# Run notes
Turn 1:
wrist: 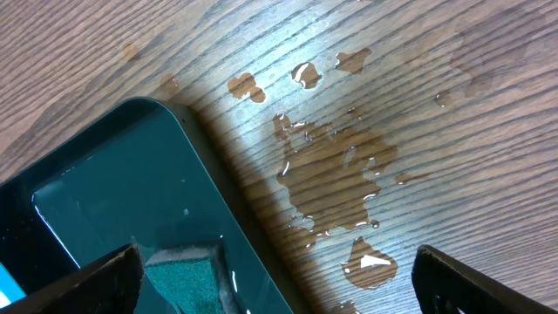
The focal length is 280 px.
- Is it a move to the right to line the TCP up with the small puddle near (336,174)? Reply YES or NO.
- YES.
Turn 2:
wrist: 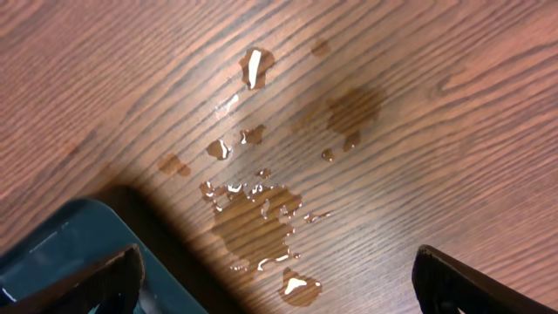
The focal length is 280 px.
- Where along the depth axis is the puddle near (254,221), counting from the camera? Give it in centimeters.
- About 24.1 cm.
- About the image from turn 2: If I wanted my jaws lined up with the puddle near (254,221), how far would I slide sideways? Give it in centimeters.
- 2.0 cm left.
